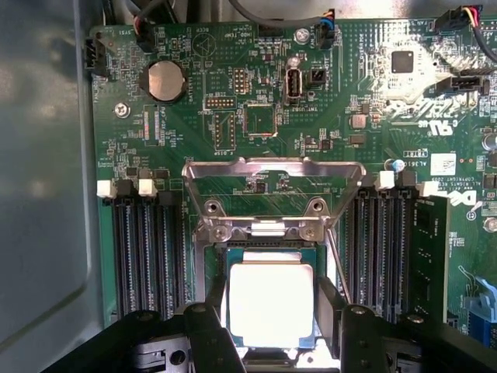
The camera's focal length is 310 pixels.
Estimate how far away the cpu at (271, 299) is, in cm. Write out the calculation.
Physical size ~ 4.4 cm
Endpoints: (271, 252), (271, 348)
Apparent size = 348 - 252 = 96 px
Depth = focal length * physical size / apparent size = 310 * 4.4 / 96 = 14.2 cm
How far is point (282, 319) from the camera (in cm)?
14.0
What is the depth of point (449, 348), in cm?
8.3
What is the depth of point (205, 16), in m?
0.173
